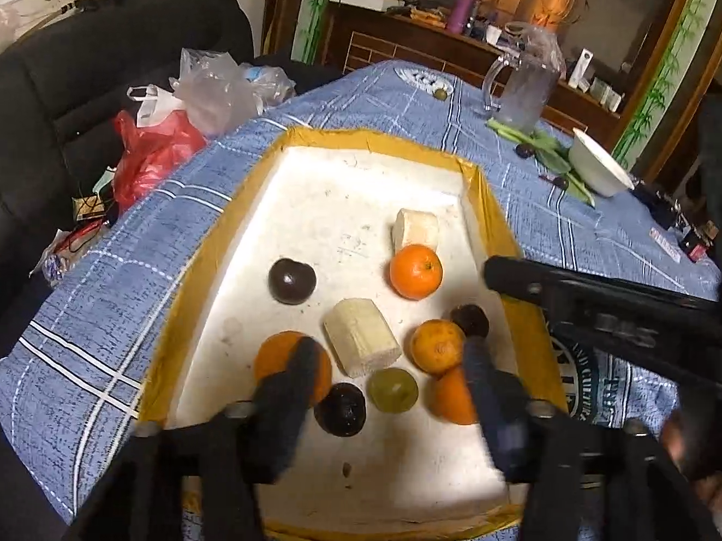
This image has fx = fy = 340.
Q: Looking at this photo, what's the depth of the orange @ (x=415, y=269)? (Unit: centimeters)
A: The distance between the lens and the orange @ (x=415, y=269) is 21.2 centimeters.
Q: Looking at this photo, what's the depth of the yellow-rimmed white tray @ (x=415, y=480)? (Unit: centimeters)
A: The distance between the lens and the yellow-rimmed white tray @ (x=415, y=480) is 14.1 centimeters.
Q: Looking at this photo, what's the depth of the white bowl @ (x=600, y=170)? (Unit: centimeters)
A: The distance between the lens and the white bowl @ (x=600, y=170) is 45.1 centimeters.
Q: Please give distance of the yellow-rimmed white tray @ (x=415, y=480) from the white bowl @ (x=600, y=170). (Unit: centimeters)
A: The distance of the yellow-rimmed white tray @ (x=415, y=480) from the white bowl @ (x=600, y=170) is about 51.4 centimeters.
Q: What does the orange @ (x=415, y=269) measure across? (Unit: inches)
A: Edge to edge, the orange @ (x=415, y=269) spans 1.4 inches.
